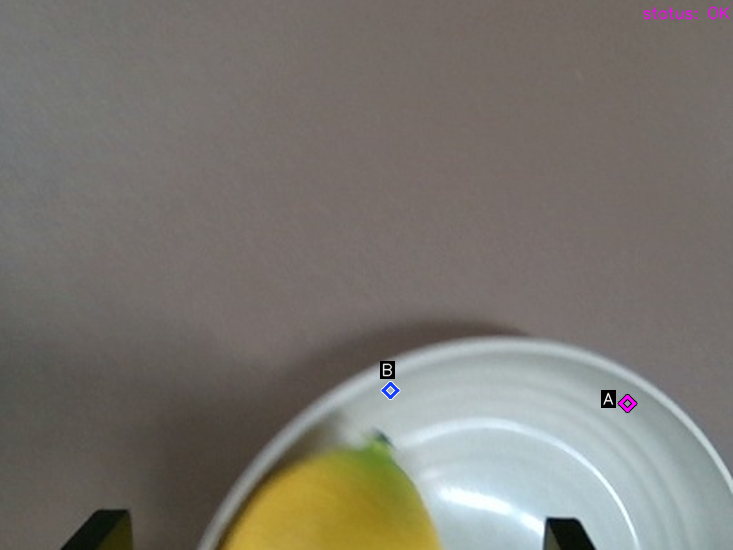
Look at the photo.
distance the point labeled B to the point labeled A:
83 millimetres
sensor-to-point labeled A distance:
232 millimetres
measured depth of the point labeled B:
215 millimetres
